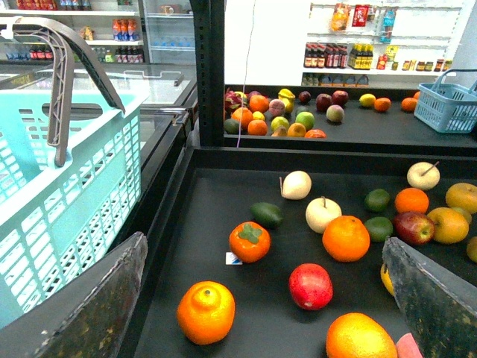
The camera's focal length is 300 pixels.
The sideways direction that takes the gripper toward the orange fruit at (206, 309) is left.
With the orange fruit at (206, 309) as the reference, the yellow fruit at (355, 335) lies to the right in the picture.
